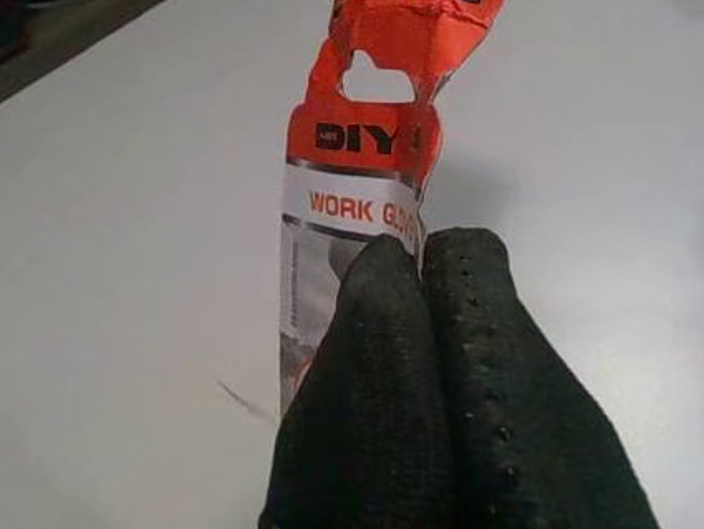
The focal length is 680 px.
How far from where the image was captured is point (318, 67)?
125 millimetres

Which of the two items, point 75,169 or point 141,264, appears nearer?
point 141,264

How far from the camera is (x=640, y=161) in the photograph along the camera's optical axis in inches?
10.24

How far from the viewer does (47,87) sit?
50.4 cm

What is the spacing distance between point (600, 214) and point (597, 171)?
0.086 feet

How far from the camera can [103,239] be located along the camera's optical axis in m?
0.327

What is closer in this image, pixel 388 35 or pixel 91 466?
pixel 388 35

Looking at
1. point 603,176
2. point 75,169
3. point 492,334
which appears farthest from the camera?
point 75,169

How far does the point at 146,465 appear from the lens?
0.224 meters

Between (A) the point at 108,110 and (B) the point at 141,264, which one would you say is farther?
(A) the point at 108,110

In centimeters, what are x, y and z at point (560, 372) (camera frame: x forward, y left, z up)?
(6.9, -2.1, -1.1)

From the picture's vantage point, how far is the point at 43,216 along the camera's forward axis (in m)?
0.362

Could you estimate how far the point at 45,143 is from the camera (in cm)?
43.1

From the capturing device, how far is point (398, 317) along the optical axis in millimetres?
73

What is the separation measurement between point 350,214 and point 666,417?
119 mm

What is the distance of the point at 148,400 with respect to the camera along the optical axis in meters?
0.244

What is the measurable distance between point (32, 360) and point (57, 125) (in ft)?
0.735

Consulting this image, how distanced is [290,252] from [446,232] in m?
0.037

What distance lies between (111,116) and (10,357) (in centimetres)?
19.9

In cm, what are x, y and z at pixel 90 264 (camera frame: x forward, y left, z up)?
(31.5, 12.1, 0.0)

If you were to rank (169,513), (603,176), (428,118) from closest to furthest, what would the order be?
1. (428,118)
2. (169,513)
3. (603,176)

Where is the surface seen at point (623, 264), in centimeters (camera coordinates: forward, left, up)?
(22.7, -9.2, 0.0)

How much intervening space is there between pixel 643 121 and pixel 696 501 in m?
0.165
